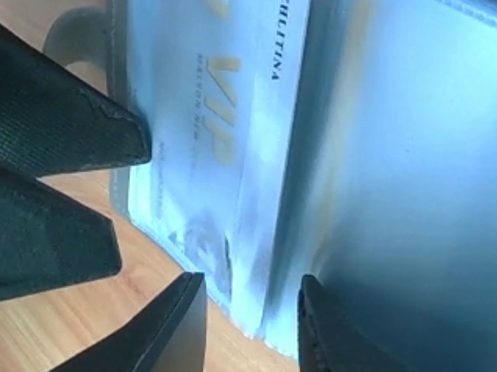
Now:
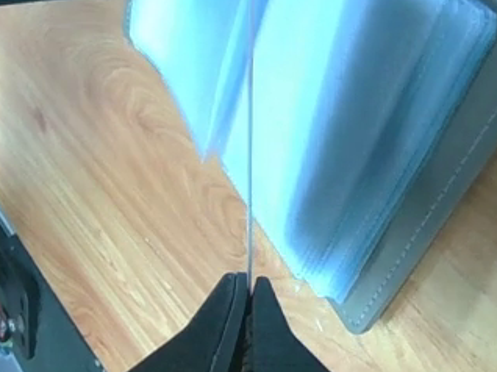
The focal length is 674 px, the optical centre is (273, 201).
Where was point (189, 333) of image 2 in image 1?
on the gripper
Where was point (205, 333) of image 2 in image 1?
on the gripper
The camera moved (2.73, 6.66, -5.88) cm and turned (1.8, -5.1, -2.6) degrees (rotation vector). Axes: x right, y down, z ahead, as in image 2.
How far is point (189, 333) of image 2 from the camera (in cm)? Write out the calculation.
Match in image 1: it moves with the camera, so can't triangulate
Depth by eye: about 10.5 cm
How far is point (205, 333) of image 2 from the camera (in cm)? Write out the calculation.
Match in image 1: it moves with the camera, so can't triangulate
Depth by eye: about 10.5 cm
